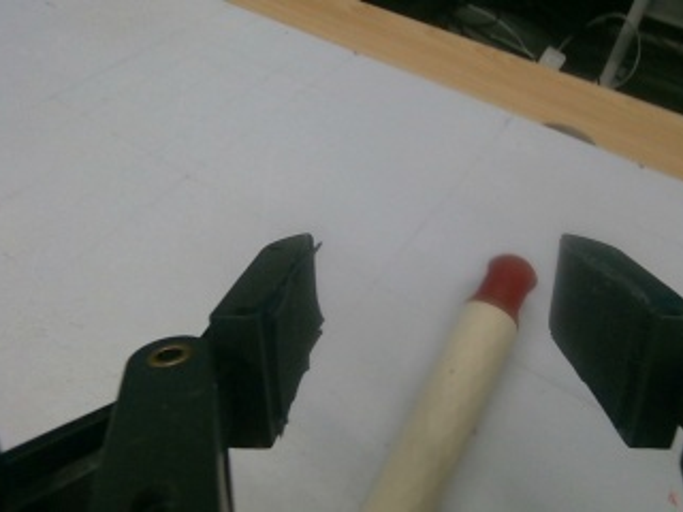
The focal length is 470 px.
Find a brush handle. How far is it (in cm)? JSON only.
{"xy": [459, 385], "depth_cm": 16.0}
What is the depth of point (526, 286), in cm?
18.6
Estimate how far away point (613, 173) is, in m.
0.258
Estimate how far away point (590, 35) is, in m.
1.435
